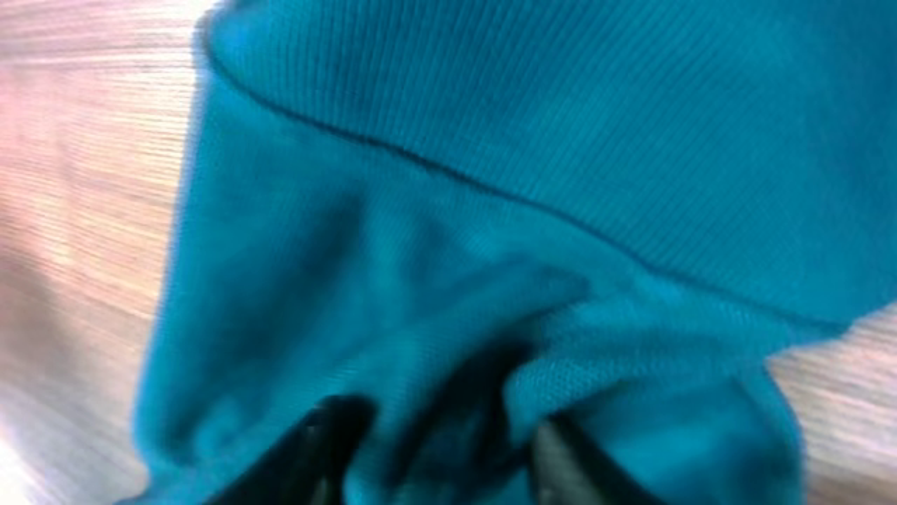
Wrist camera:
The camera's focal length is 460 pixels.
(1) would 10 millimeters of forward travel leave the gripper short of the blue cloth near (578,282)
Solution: yep
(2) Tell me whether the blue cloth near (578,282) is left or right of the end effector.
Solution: The blue cloth near (578,282)? right.
